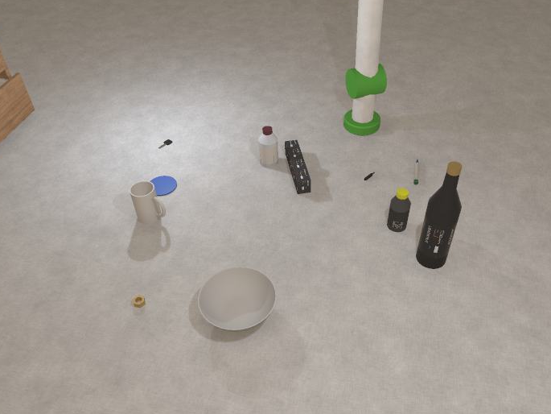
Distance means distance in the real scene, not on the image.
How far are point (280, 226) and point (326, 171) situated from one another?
277mm

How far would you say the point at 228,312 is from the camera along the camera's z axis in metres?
1.218

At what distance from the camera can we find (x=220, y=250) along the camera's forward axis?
4.502ft

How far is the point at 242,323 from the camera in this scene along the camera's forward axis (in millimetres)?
1195

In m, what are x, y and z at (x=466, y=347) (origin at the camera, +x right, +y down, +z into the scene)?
(0.424, 0.311, 1.131)

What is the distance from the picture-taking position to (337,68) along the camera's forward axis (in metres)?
2.065

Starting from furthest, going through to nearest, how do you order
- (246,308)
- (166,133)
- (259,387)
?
1. (166,133)
2. (246,308)
3. (259,387)

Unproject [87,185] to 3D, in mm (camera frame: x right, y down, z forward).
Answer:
(-571, -64, 1586)

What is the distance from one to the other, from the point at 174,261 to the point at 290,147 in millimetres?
522

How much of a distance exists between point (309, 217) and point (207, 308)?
1.336ft

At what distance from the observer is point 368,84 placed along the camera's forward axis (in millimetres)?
1614

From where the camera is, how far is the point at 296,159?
1.568m

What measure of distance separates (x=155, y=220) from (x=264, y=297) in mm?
422

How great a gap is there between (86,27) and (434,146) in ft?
5.545

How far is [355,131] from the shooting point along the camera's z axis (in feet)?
5.650

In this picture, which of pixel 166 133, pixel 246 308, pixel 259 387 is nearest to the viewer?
pixel 259 387

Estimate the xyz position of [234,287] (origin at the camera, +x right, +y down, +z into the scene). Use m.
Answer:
(-0.100, 0.195, 1.259)

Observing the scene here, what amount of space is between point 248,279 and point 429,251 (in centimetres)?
44.7

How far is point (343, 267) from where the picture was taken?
1.314m

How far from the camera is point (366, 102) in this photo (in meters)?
1.669

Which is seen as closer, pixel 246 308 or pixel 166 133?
pixel 246 308
